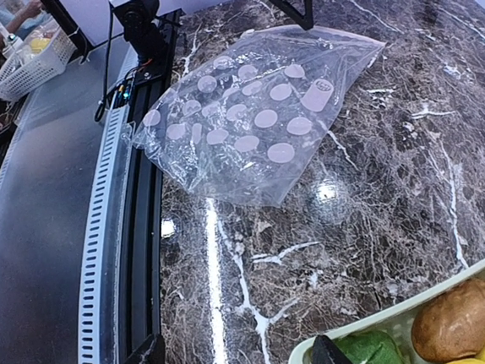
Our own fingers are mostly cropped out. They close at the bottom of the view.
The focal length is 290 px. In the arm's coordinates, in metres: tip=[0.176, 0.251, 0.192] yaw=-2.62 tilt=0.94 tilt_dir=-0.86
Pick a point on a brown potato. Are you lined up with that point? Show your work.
Brown potato: pixel (454, 325)
Going straight down, the gripper lands at: (287, 342)
Error right in the image ≈ 0.141 m
Error up in the image ≈ -0.006 m, ignoring height (the point only appears above the landing spot because of the viewpoint)
Image right, in the arm's axes = (cos(yaw), sin(yaw)) = (cos(-2.62), sin(-2.62)) = (-0.867, -0.498)
Image up, in the arm's axes = (-sin(yaw), cos(yaw)) = (0.498, -0.867)
Move = error right · image right + error up · image up = 0.141 · (-0.867, -0.498) + (-0.006) · (0.498, -0.867) = (-0.125, -0.065) m
New position = tip + move = (0.176, 0.251) + (-0.125, -0.065) = (0.051, 0.186) m
Distance to move = √((-0.125)² + (-0.065)²) = 0.141 m
Lined up (within 0.02 m)? 0.141 ≥ 0.02, so no
